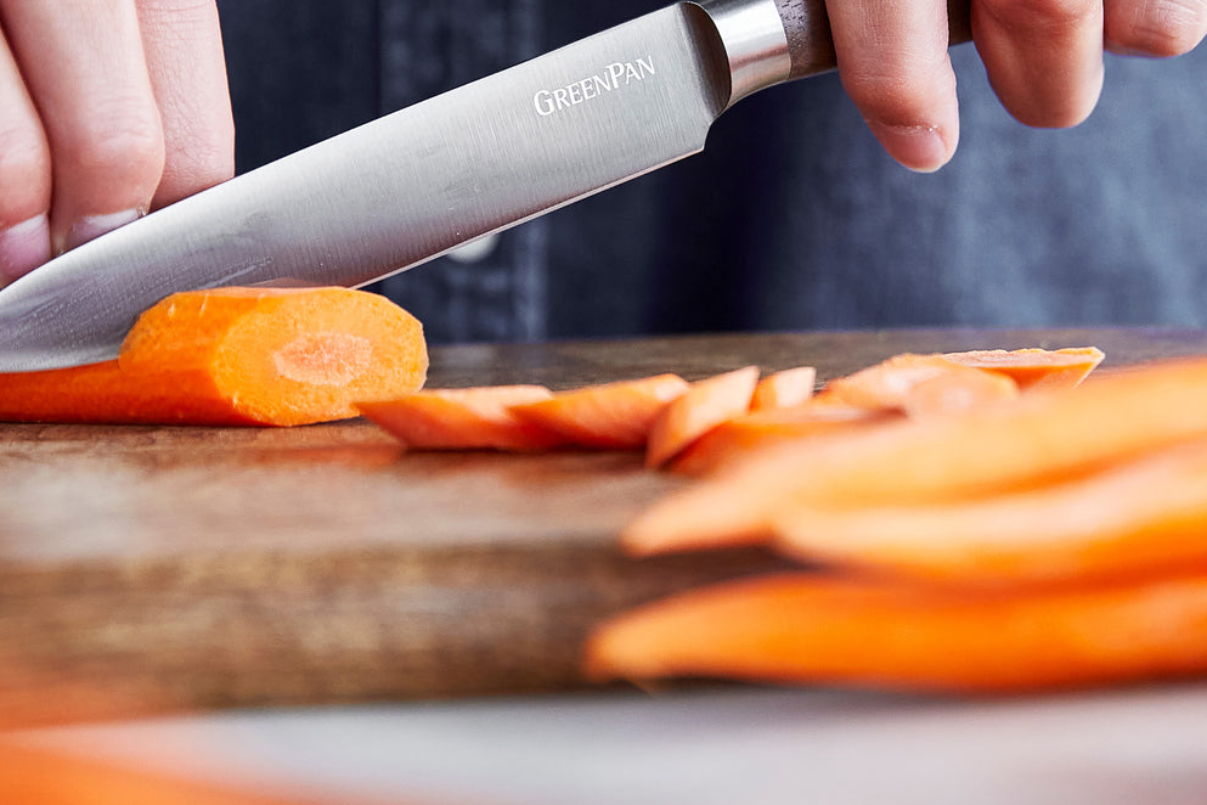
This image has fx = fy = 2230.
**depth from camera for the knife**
32 cm

